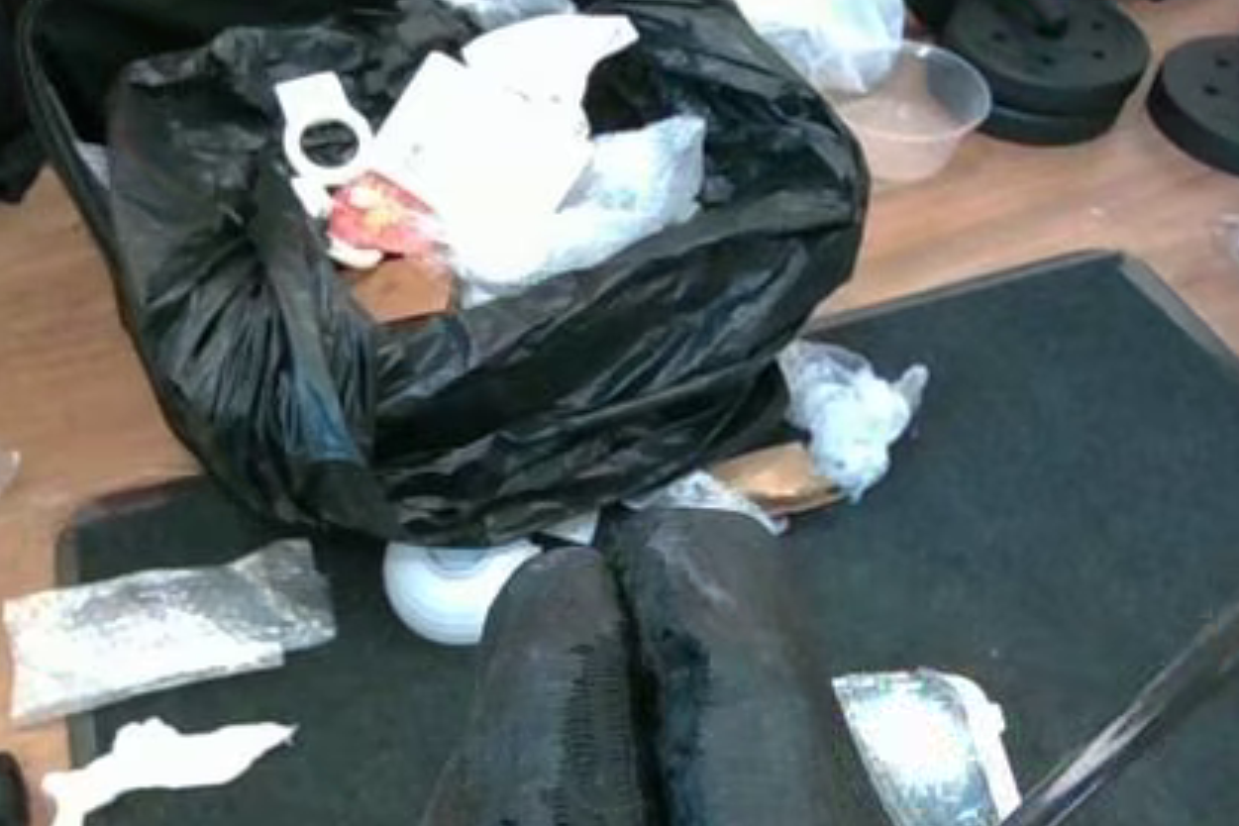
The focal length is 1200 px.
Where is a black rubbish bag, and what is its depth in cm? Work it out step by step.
Location: (503, 417)
Endpoints: (116, 281), (821, 101)
Size in the image = √((821 - 116)² + (281 - 101)²) = 728 px
True size ≈ 49.6 cm
Depth = focal length × true size / size in the image = 1200 × 49.6 / 728 = 81.8 cm
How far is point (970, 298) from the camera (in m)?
1.054
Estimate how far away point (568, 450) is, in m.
0.806
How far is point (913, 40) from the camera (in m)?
1.301
